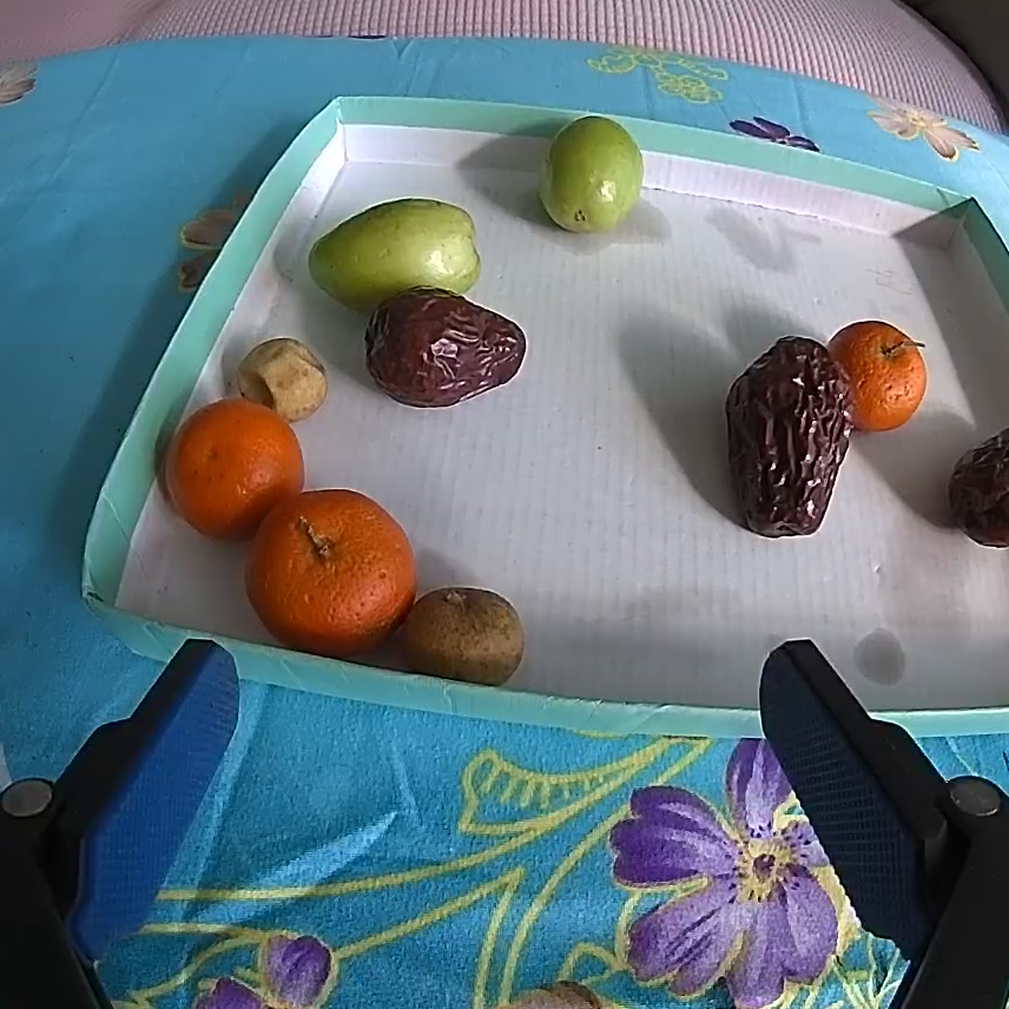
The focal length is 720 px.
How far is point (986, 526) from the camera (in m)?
0.178
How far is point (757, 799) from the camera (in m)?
0.151
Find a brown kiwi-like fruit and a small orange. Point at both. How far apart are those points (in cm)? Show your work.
Brown kiwi-like fruit: at (462, 635), depth ≈ 15.1 cm
Small orange: at (877, 374), depth ≈ 19.7 cm
Difference in the image plane ≈ 13.8 cm
Depth difference = 19.7 − 15.1 = 4.6 cm
Total distance = √(difference in the image plane² + depth difference²) = √(13.8² + 4.6²) = 14.5 cm
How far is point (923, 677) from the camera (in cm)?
16.8
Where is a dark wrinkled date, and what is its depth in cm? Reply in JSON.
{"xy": [446, 345], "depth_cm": 19.7}
